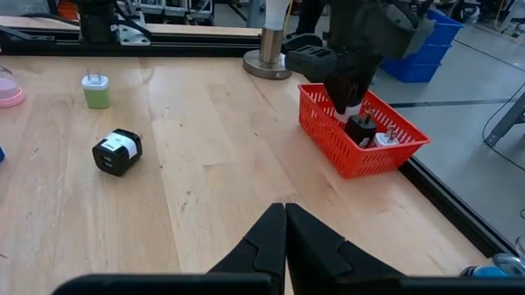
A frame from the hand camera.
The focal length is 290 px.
> Scanning sideways across the image, starting from which edge, left or right, would the black charger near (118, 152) turn up later?
Right
> Laying a cloth over one half of the frame, right or left, which half leaves the black charger uncovered?
Right
